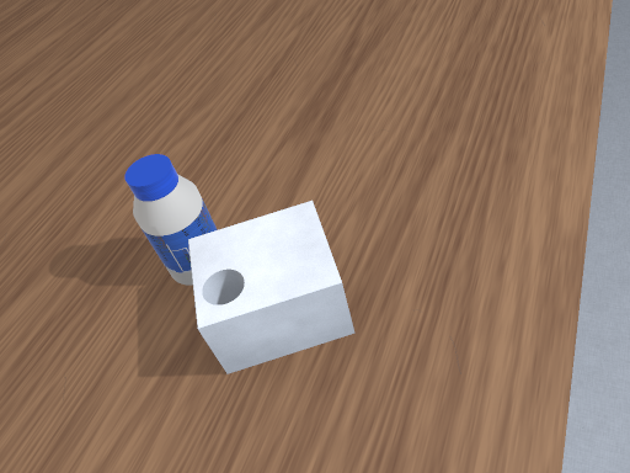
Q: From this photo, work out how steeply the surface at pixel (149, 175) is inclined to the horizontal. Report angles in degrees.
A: 0 degrees.
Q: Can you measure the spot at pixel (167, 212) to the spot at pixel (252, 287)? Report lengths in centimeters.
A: 8.0 cm.
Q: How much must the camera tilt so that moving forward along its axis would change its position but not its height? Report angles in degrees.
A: 47 degrees.
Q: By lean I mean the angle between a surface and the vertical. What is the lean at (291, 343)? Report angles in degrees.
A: 0 degrees.
